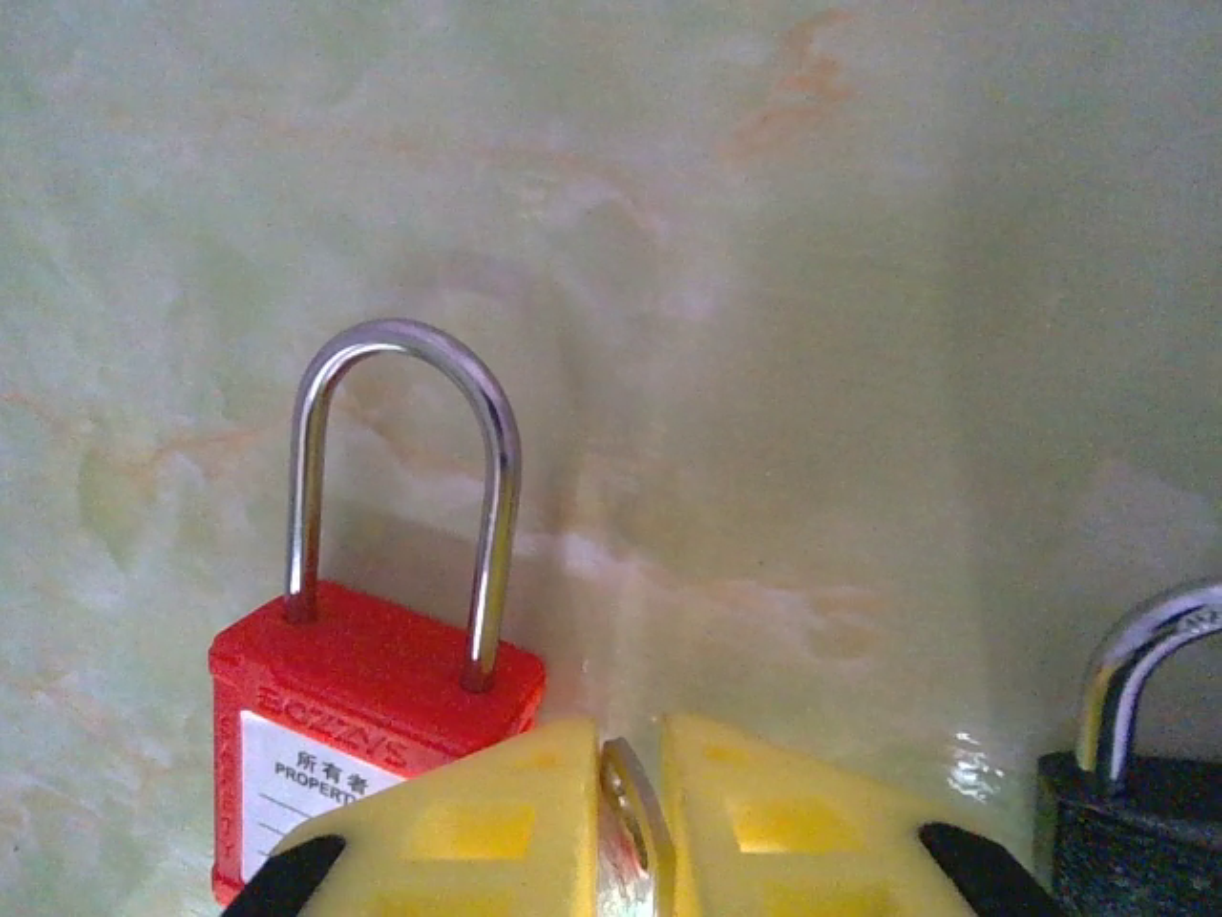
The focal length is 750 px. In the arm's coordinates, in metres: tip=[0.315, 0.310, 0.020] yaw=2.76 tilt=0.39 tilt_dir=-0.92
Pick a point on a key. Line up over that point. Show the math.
Key: at (629, 814)
Going straight down, the gripper lands at: (644, 725)
Gap right in the picture ≈ 0.000 m
Gap up in the picture ≈ -0.011 m
Picture right, in the arm's axes = (cos(yaw), sin(yaw)) = (cos(2.76), sin(2.76)) = (-0.928, 0.372)
Picture up, in the arm's axes = (-sin(yaw), cos(yaw)) = (-0.372, -0.928)
Move = gap right × picture right + gap up × picture up = 0.000 × (-0.928, 0.372) + (-0.011) × (-0.372, -0.928) = (0.004, 0.010) m
Target = tip + move = (0.315, 0.310) + (0.004, 0.010) = (0.319, 0.320) m
Distance to move = √(0.004² + 0.010²) = 0.011 m
Lined up to begin with (within 0.02 m)? 0.011 < 0.02, so yes
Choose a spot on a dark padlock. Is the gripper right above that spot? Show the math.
Dark padlock: at (1142, 814)
Going straight down, the gripper lands at: (644, 725)
Gap right in the picture ≈ 0.053 m
Gap up in the picture ≈ 0.006 m, ignoring height (the point only appears below the landing spot because of the viewpoint)
Picture right, in the arm's axes = (cos(yaw), sin(yaw)) = (cos(2.76), sin(2.76)) = (-0.928, 0.372)
Picture up, in the arm's axes = (-sin(yaw), cos(yaw)) = (-0.372, -0.928)
Move = gap right × picture right + gap up × picture up = 0.053 × (-0.928, 0.372) + 0.006 × (-0.372, -0.928) = (-0.051, 0.014) m
Target = tip + move = (0.315, 0.310) + (-0.051, 0.014) = (0.264, 0.324) m
Distance to move = √((-0.051)² + 0.014²) = 0.053 m
Lined up (within 0.02 m)? 0.053 ≥ 0.02, so no
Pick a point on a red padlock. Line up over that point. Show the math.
Red padlock: at (371, 705)
Going straight down, the gripper lands at: (644, 725)
Gap right in the picture ≈ -0.027 m
Gap up in the picture ≈ 0.010 m
Picture right, in the arm's axes = (cos(yaw), sin(yaw)) = (cos(2.76), sin(2.76)) = (-0.928, 0.372)
Picture up, in the arm's axes = (-sin(yaw), cos(yaw)) = (-0.372, -0.928)
Move = gap right × picture right + gap up × picture up = -0.027 × (-0.928, 0.372) + 0.010 × (-0.372, -0.928) = (0.021, -0.019) m
Target = tip + move = (0.315, 0.310) + (0.021, -0.019) = (0.336, 0.291) m
Distance to move = √(0.021² + (-0.019)²) = 0.028 m
Lined up to begin with (within 0.02 m)? 0.028 ≥ 0.02, so no
